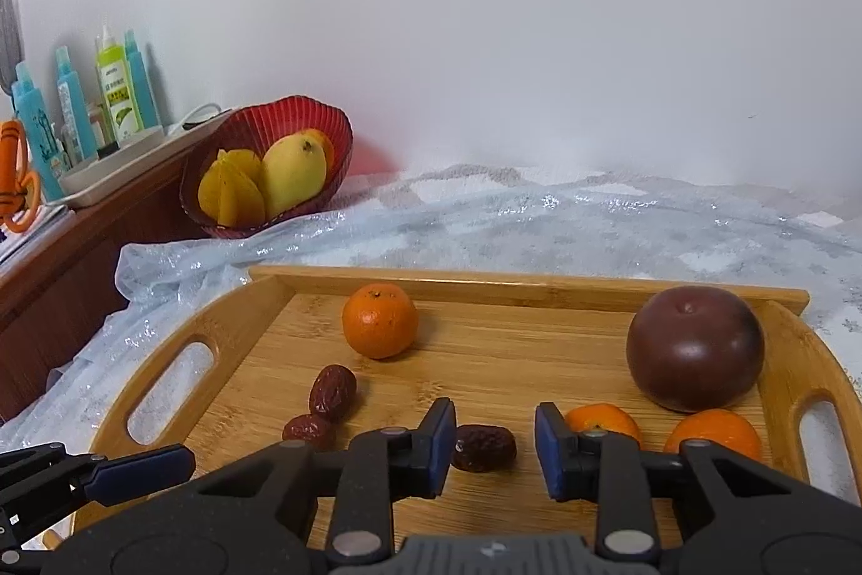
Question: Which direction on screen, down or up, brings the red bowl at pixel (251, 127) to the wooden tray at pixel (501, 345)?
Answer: down

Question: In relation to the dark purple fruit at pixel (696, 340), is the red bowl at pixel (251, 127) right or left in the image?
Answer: left

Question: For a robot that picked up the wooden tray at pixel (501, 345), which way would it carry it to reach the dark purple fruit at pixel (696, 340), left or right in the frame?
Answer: right

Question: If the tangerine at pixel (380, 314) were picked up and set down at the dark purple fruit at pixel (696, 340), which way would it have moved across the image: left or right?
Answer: right

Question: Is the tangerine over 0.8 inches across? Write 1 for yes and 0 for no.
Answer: 1

